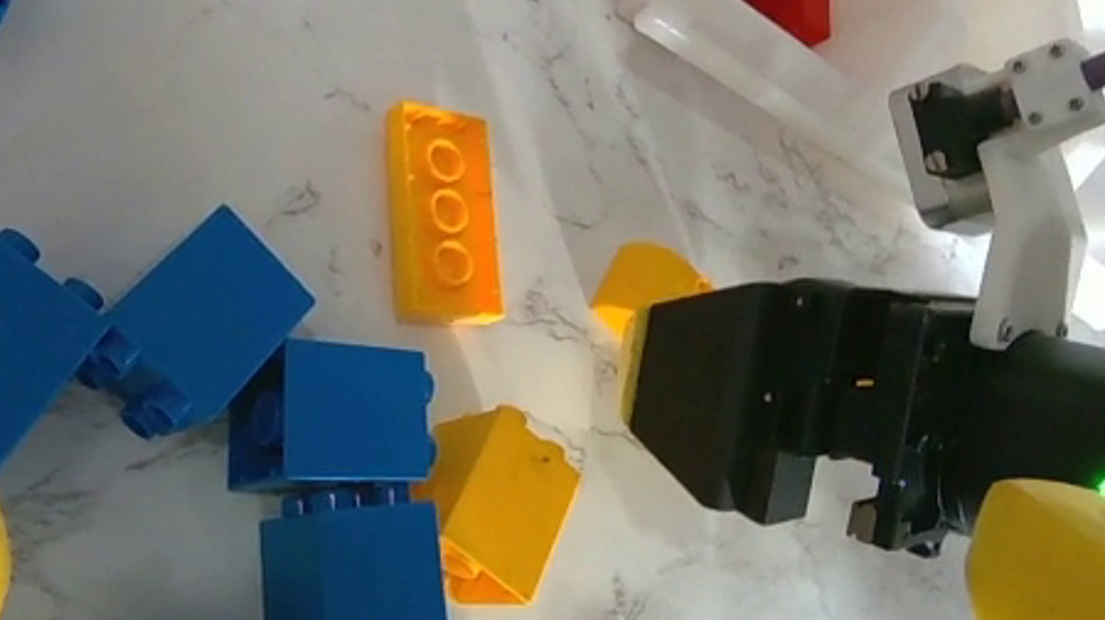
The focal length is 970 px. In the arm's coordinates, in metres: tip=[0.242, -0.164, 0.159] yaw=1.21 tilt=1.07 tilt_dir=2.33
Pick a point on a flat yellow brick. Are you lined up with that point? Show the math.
Flat yellow brick: at (444, 212)
Spot straight below the gripper: (50, 571)
Gap right in the image ≈ 0.092 m
Gap up in the image ≈ 0.104 m
Image right, in the arm's axes = (cos(yaw), sin(yaw)) = (cos(1.21), sin(1.21)) = (0.353, 0.936)
Image up, in the arm's axes = (-sin(yaw), cos(yaw)) = (-0.936, 0.353)
Move = gap right × image right + gap up × image up = 0.092 × (0.353, 0.936) + 0.104 × (-0.936, 0.353) = (-0.065, 0.123) m
Goal = tip + move = (0.242, -0.164) + (-0.065, 0.123) = (0.177, -0.041) m
Length of the move = √((-0.065)² + 0.123²) = 0.139 m
Lined up (within 0.02 m)? 0.139 ≥ 0.02, so no
